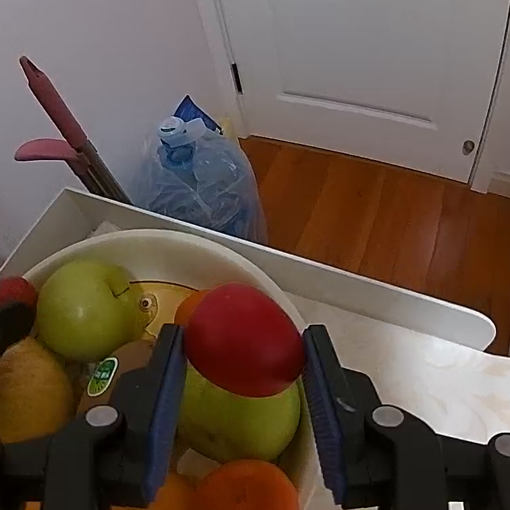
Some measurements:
please estimate depth for the white bowl at pixel [155, 255]
Round it. Use a full sentence.

The white bowl at pixel [155, 255] appears at a camera distance of 9in.

Does the red tomato at pixel [240, 340] measure less than 0.93in from side to side? Reply YES or NO.

NO

